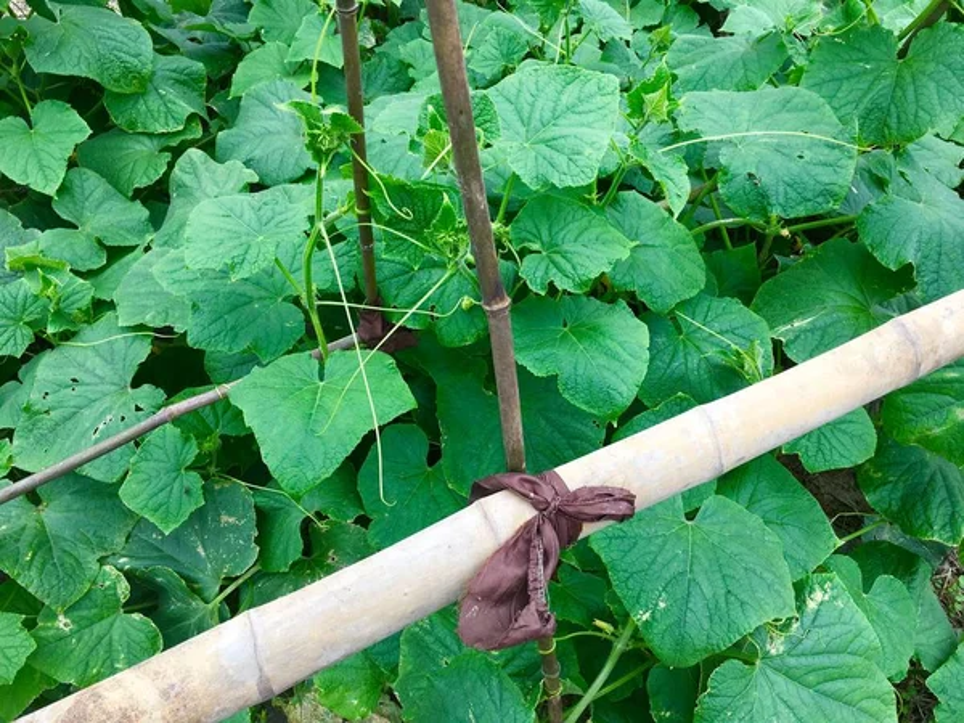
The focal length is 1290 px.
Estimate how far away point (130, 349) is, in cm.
139.6
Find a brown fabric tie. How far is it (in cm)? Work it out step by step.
Position in the image: (531, 558)
Opposite edges: (474, 646), (582, 487)
Apparent size = sqrt((582 - 474)^2 + (646 - 487)^2) = 192 px
Physical size: about 15.0 cm
Distance = focal length * physical size / apparent size = 1290 * 15.0 / 192 = 100.8 cm
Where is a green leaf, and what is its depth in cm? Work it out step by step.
Position in the image: (696, 575)
Opposite edges: (593, 548), (792, 593)
Apparent size = sqrt((792 - 593)^2 + (593 - 548)^2) = 204 px
Physical size: about 19.0 cm
Distance = focal length * physical size / apparent size = 1290 * 19.0 / 204 = 120.1 cm
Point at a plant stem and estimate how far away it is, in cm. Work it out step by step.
Position in the image: (309, 265)
Opposite edges: (318, 166), (322, 362)
Apparent size = sqrt((322 - 318)^2 + (362 - 166)^2) = 196 px
Physical size: about 18.8 cm
Distance = focal length * physical size / apparent size = 1290 * 18.8 / 196 = 123.7 cm
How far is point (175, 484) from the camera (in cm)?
130.4
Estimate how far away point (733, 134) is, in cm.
137.2
